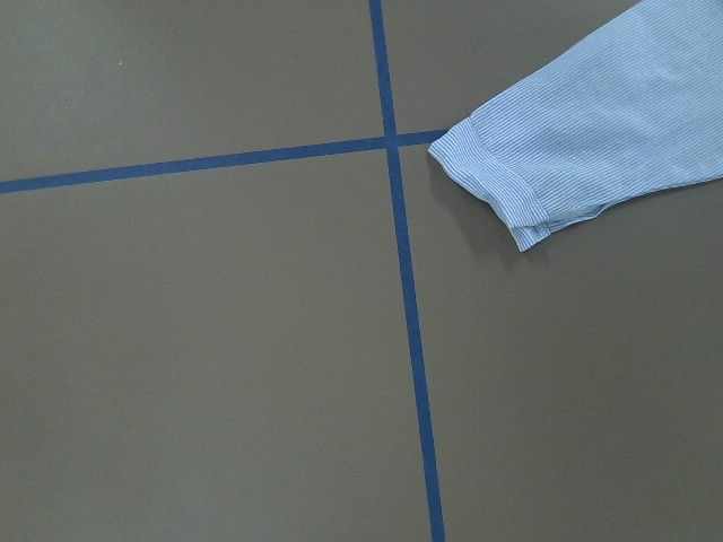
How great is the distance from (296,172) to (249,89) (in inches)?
3.18

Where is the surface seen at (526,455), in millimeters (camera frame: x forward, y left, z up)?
(407, -128, -141)

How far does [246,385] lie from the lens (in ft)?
1.36

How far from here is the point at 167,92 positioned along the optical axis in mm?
437

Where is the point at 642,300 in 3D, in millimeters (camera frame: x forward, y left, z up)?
(414, -221, -21)

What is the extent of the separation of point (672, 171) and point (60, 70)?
510 millimetres

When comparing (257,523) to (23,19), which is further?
(23,19)

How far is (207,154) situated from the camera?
0.43 meters

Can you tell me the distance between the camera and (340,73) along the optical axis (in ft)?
1.43

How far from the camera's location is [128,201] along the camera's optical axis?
430 millimetres

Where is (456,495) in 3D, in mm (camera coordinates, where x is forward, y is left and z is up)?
(406, -73, -171)

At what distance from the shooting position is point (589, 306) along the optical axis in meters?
0.41

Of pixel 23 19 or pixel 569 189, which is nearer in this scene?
pixel 569 189

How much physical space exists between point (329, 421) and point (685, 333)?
0.943 feet

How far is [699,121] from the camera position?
42.3cm

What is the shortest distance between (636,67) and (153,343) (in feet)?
1.48

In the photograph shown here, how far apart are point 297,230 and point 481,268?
15.1 centimetres

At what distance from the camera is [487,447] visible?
40.8 cm

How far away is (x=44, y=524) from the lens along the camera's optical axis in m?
0.41

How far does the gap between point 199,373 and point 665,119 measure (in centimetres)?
42.7
